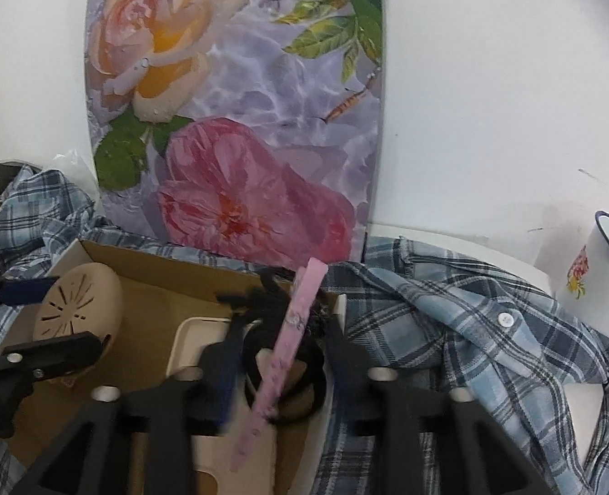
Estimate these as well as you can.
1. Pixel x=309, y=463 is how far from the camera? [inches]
It's about 4 in away.
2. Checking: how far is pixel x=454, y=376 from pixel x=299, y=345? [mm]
Looks like 100 mm.
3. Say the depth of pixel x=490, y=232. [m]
0.25 m, roughly.
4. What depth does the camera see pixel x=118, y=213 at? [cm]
Its depth is about 26 cm.
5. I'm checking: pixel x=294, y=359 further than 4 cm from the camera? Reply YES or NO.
YES.
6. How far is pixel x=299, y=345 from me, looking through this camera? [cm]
Its depth is about 10 cm.
